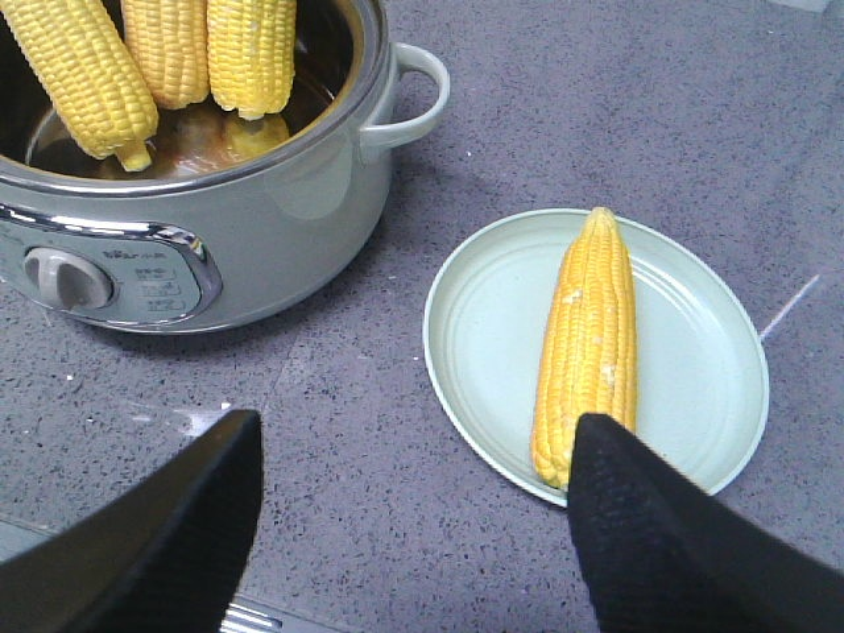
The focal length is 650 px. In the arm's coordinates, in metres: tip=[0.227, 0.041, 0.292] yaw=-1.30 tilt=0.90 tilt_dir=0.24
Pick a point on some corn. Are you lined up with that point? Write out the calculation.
Corn: pixel (587, 369)
Where the gripper would land, going straight down: (390, 603)
Gap right in the picture ≈ 0.098 m
Gap up in the picture ≈ 0.107 m
Picture right, in the arm's axes = (cos(yaw), sin(yaw)) = (cos(-1.30), sin(-1.30)) = (0.267, -0.964)
Picture up, in the arm's axes = (-sin(yaw), cos(yaw)) = (0.964, 0.267)
Move = gap right × picture right + gap up × picture up = 0.098 × (0.267, -0.964) + 0.107 × (0.964, 0.267) = (0.129, -0.066) m
Target = tip + move = (0.227, 0.041) + (0.129, -0.066) = (0.356, -0.025) m
Length of the move = √(0.129² + (-0.066)²) = 0.145 m
Lined up (within 0.02 m)? 0.145 ≥ 0.02, so no
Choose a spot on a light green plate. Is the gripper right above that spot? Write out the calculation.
Light green plate: pixel (702, 356)
Where the gripper would land, going straight down: (390, 603)
Gap right in the picture ≈ 0.182 m
Gap up in the picture ≈ 0.135 m
Picture right, in the arm's axes = (cos(yaw), sin(yaw)) = (cos(-1.30), sin(-1.30)) = (0.267, -0.964)
Picture up, in the arm's axes = (-sin(yaw), cos(yaw)) = (0.964, 0.267)
Move = gap right × picture right + gap up × picture up = 0.182 × (0.267, -0.964) + 0.135 × (0.964, 0.267) = (0.179, -0.139) m
Target = tip + move = (0.227, 0.041) + (0.179, -0.139) = (0.406, -0.098) m
Length of the move = √(0.179² + (-0.139)²) = 0.227 m
Lined up (within 0.02 m)? 0.227 ≥ 0.02, so no
